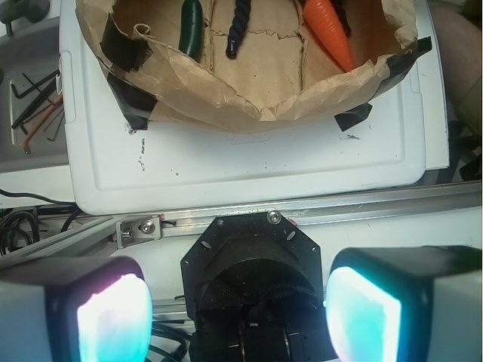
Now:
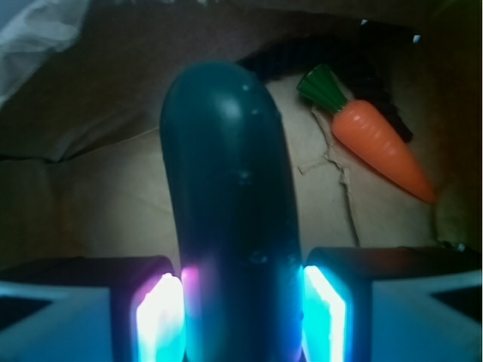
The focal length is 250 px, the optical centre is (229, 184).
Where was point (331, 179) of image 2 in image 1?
[296, 47]
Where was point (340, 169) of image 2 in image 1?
[303, 40]
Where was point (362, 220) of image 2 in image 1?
[307, 76]
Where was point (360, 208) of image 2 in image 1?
[307, 68]
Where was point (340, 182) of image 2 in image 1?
[301, 50]
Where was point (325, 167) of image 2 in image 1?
[294, 39]
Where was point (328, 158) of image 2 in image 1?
[297, 32]
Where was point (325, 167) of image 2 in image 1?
[294, 38]
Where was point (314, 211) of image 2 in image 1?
[281, 63]
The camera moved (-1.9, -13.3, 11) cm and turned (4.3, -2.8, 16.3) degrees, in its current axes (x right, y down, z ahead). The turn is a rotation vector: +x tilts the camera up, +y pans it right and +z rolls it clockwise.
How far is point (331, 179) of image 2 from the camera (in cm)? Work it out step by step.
In image 1: (296, 47)
Lens distortion: small
Without the rotation = (296, 47) rotated by (-4.3, 2.8, -16.3) degrees = (269, 55)
Shift in y = 55 - 179 = -124 px
Pixels from centre = 55 - 184 = -129 px
Depth = (focal length * move down - pixels from centre * move ahead) / shift = (250 * (-13.3) - (-129) * 11) / (-124) = (-3325 - (-1419)) / (-124) = -1906 / (-124) = 15.4 cm
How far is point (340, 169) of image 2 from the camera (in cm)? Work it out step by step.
In image 1: (303, 40)
Lens distortion: too large to triangulate
Depth by eye ≈ 14.1 cm
